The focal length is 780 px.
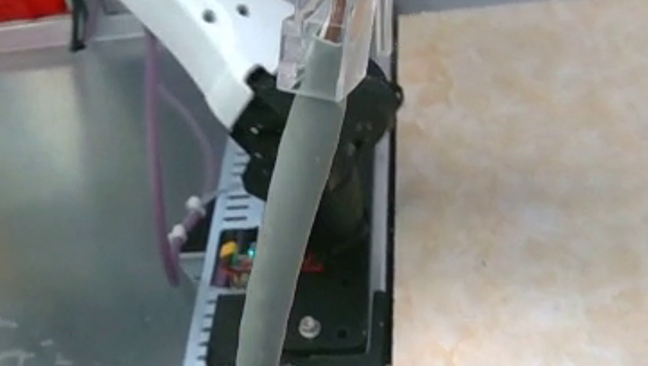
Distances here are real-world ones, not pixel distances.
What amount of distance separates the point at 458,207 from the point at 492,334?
0.349 feet

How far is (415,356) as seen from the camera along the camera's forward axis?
47.4 centimetres

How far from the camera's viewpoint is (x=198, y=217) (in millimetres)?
578

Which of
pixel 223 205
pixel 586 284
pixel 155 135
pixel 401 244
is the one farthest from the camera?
pixel 155 135

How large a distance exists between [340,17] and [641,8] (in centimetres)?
64.4

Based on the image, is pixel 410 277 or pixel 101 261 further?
pixel 101 261

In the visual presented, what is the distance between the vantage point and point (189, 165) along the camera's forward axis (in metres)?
0.62

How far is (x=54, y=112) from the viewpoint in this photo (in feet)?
2.29

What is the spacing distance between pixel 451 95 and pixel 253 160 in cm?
22.1

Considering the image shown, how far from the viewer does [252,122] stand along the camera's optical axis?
0.44 m

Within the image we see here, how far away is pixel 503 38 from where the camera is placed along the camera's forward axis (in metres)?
0.67

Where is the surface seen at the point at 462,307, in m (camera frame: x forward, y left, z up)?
(0.493, -0.087, -0.080)

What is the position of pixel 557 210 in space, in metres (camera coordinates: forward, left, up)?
(0.534, -0.157, -0.020)

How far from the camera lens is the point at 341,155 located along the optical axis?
17.47 inches

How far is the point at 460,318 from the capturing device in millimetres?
488

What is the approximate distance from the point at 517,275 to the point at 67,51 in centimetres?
49.0

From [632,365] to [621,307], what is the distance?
4.0 centimetres

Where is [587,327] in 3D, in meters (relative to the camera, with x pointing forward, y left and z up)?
(0.469, -0.158, -0.088)

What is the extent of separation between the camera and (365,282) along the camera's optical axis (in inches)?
20.04

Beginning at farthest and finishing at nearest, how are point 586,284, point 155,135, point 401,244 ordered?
point 155,135 → point 401,244 → point 586,284

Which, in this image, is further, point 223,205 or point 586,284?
point 223,205

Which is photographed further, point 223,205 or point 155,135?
point 155,135

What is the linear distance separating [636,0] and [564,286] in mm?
297
